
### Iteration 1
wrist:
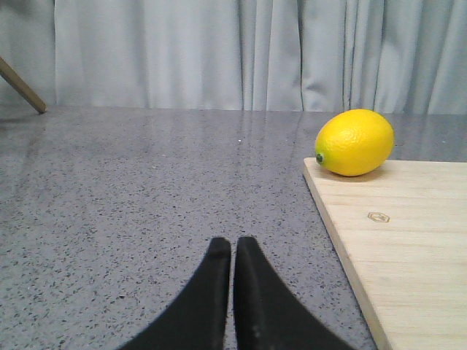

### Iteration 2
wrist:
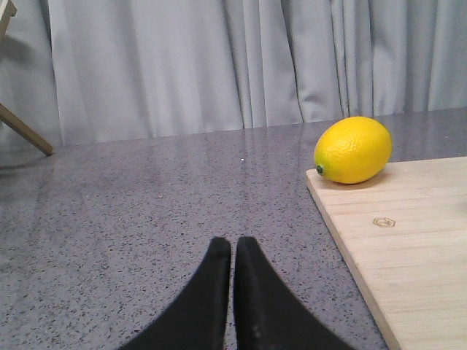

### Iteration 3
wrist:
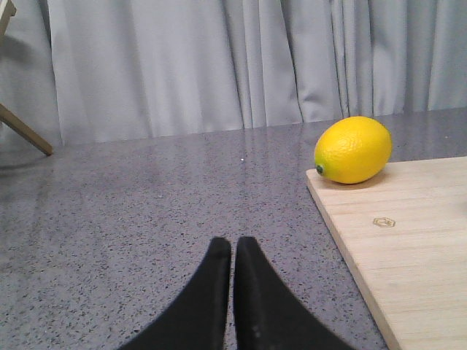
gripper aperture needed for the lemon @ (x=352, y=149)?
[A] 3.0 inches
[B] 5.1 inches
[A] 3.0 inches
